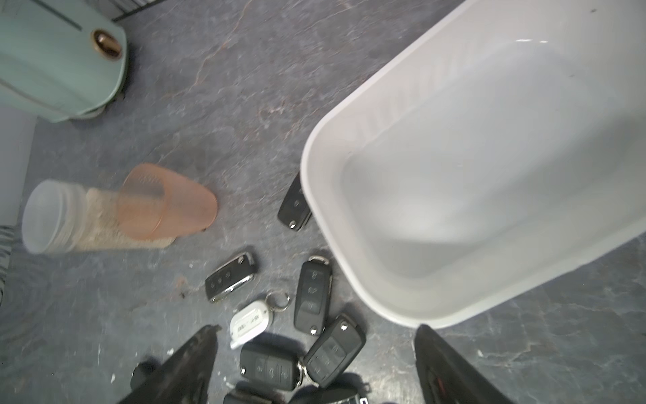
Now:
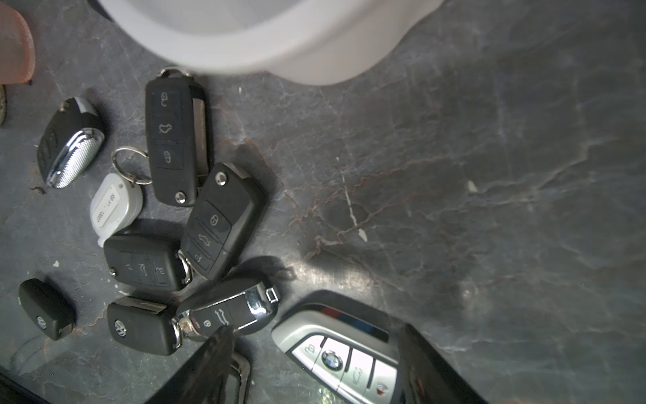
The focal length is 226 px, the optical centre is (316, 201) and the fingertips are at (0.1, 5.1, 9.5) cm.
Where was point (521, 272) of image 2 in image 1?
out of view
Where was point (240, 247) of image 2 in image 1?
[345, 367]
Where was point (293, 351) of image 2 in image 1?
out of view
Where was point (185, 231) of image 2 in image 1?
[310, 351]
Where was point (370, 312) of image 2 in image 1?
out of view
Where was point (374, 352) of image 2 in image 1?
out of view
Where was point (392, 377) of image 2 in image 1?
out of view
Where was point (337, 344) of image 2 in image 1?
out of view
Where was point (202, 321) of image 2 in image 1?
out of view
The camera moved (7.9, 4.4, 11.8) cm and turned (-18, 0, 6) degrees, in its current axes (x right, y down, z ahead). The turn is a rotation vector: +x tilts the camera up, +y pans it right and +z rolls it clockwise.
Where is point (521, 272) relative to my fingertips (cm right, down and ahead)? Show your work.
Same point in image 1: out of view, so can't triangulate
Estimated depth ≈ 9.0 cm
Right of the camera ≈ 8.2 cm
Down from the camera ≈ 2.6 cm
Offset = (right, down, depth) − fingertips = (8.2, 2.6, 9.0) − (0.1, 5.1, 9.5) = (8.1, -2.5, -0.5) cm
Between the fingers? no
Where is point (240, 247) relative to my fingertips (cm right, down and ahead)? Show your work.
Same point in image 1: (345, 367)
Lens distortion: small
With the camera's turn undone = (345, 367) rotated by (18, 0, -6) degrees = (352, 273)
Disparity in x = 352 − 240 = 112 px
Pixels from centre = 352 − 316 = 36 px
Depth = (focal length × move right − pixels from centre × move ahead) ÷ disparity = (226 × 7.9 − 36 × 11.8) ÷ 112 = (1785.4 − 424.8) ÷ 112 = 1360.6 ÷ 112 = 12.1 cm
Right of the camera ≈ -4.1 cm
Down from the camera ≈ 2.3 cm
Offset = (right, down, depth) − fingertips = (-4.1, 2.3, 12.1) − (0.1, 5.1, 9.5) = (-4.2, -2.8, 2.6) cm
Between the fingers? no
